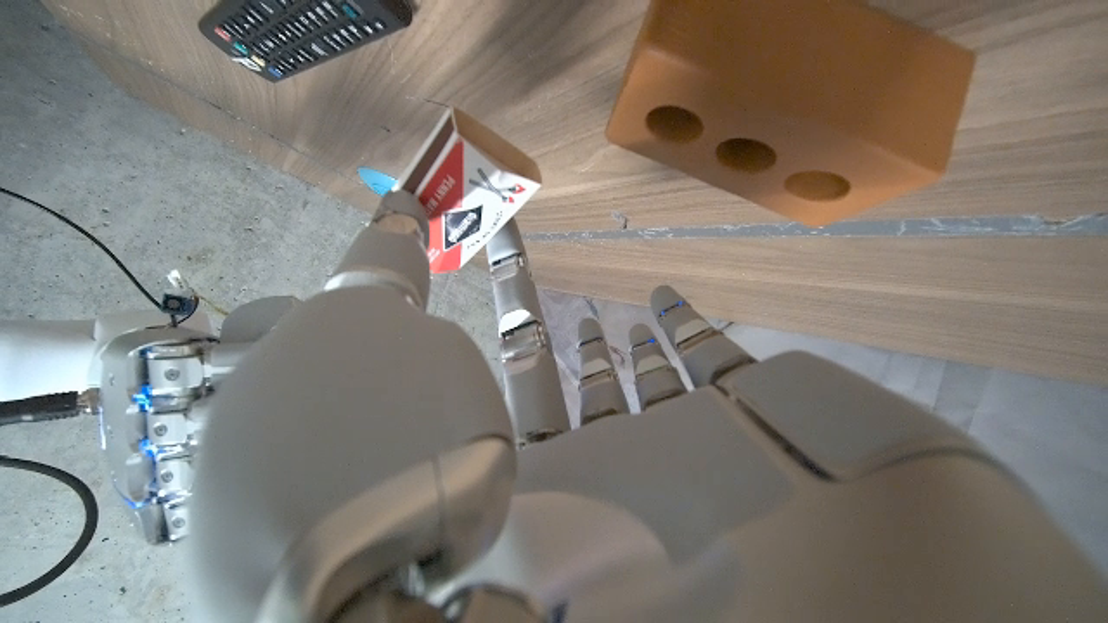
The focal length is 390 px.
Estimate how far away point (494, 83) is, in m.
0.222
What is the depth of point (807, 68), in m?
0.115
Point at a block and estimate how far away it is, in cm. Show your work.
Position in the image: (793, 96)
Opposite edges: (635, 44), (949, 154)
Size in pixels = √((949 - 635)² + (154 - 44)²) = 333 px
True size ≈ 9.9 cm
Distance = focal length × true size / size in pixels = 390 × 9.9 / 333 = 11.6 cm
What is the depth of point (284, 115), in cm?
40.8
